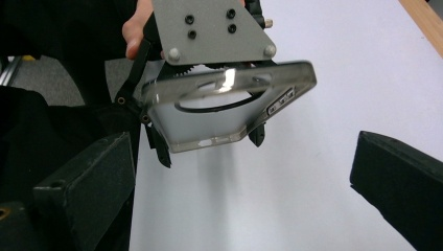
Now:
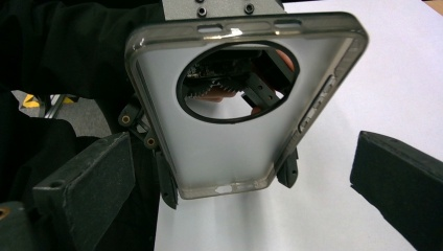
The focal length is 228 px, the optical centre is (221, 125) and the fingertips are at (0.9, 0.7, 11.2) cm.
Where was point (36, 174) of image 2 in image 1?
[15, 149]
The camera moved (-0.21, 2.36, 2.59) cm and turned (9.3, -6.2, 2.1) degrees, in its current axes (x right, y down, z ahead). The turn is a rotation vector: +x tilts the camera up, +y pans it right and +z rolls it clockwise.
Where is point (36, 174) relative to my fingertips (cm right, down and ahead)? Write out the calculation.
Same point in image 1: (15, 149)
Lens distortion: small
Without the rotation = (15, 149) rotated by (-9.3, 6.2, -2.1) degrees = (52, 190)
Shift in x = 52 - 36 = 16 px
Pixels from centre = 52 - 221 = -169 px
Depth = (focal length × move right - pixels from centre × move ahead) / shift = (228 × (-0.21) - (-169) × 2.59) / 16 = (-47.88 - (-437.71)) / 16 = 389.83 / 16 = 24.4 cm
Right of the camera ≈ -20.0 cm
Down from the camera ≈ 5.3 cm
Offset = (right, down, depth) - fingertips = (-20.0, 5.3, 24.4) - (0.9, 0.7, 11.2) = (-20.9, 4.6, 13.2) cm
Between the fingers? no
